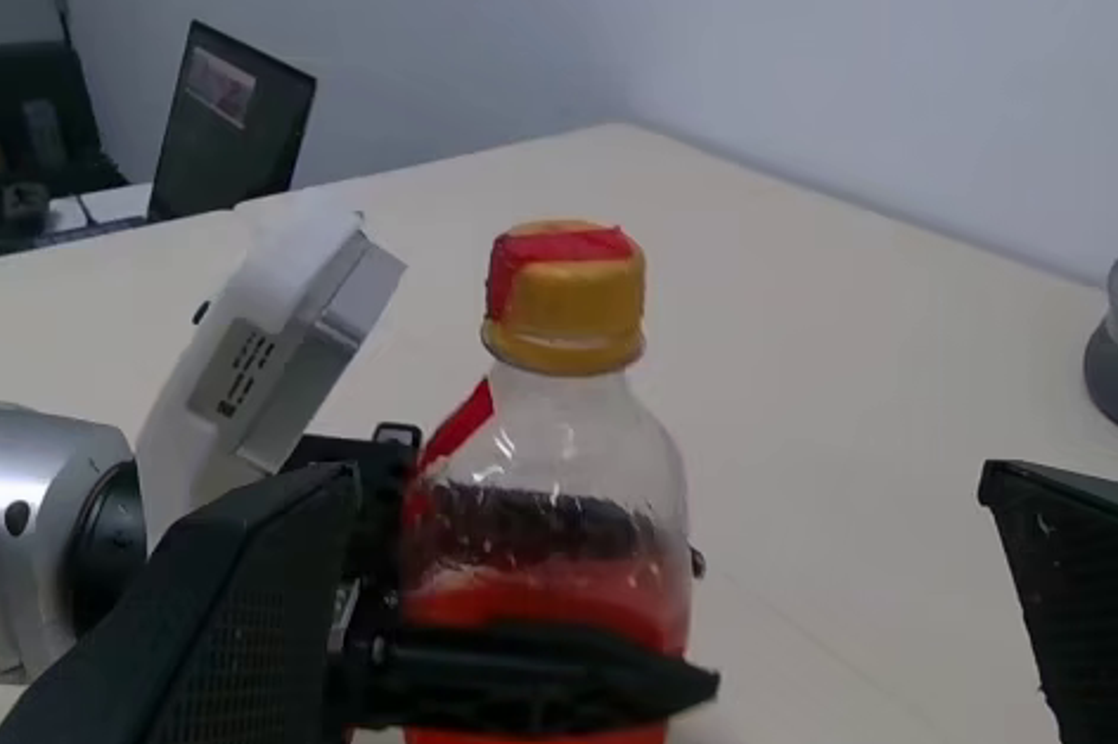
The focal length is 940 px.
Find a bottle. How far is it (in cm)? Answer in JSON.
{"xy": [548, 501], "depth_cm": 18.3}
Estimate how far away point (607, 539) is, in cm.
18.8
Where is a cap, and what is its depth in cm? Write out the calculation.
Position in the image: (564, 276)
Endpoints: (489, 298), (643, 298)
Span in pixels = 643 - 489 = 154 px
Real span ≈ 2.9 cm
Depth = focal length · real span / span in pixels = 940 · 2.9 / 154 = 17.7 cm
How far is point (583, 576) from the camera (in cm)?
18.8
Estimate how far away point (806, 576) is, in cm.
35.4
